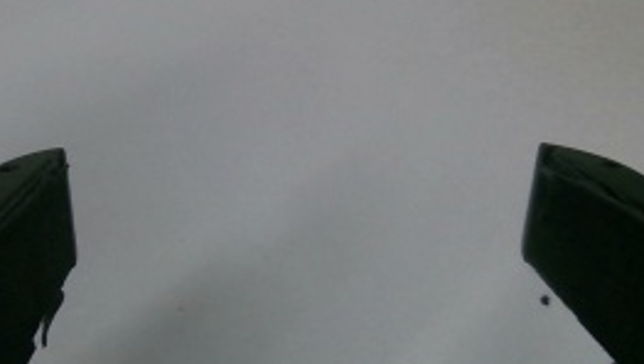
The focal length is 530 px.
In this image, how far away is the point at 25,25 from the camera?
0.173 metres

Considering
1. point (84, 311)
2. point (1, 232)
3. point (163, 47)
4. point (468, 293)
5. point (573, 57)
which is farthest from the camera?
point (573, 57)

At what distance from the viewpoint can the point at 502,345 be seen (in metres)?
0.146

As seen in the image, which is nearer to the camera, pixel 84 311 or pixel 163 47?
pixel 84 311

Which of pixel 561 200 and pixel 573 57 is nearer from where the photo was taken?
pixel 561 200

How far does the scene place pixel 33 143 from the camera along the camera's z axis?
148mm

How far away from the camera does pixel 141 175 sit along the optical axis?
0.150 meters

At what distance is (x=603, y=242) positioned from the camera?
0.273 ft

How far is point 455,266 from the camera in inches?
6.13

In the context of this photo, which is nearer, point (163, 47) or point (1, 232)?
point (1, 232)

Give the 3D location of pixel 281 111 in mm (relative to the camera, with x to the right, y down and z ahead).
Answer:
(-14, -23, 174)

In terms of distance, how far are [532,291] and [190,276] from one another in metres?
0.092

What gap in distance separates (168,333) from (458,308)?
0.075 m

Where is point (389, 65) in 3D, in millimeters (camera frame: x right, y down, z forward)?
(24, -43, 197)

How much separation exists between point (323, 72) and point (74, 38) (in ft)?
0.292

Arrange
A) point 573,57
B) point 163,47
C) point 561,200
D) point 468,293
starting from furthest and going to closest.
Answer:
point 573,57, point 163,47, point 468,293, point 561,200

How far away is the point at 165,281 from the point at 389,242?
0.206ft

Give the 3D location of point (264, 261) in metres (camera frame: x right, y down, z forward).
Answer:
(-0.016, 0.021, 0.144)

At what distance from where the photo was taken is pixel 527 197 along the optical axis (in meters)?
0.174

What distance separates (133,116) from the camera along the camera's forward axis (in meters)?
0.161

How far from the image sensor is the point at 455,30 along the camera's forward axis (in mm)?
215

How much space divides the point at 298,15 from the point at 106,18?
0.073 meters

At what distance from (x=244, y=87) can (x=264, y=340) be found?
0.277 feet
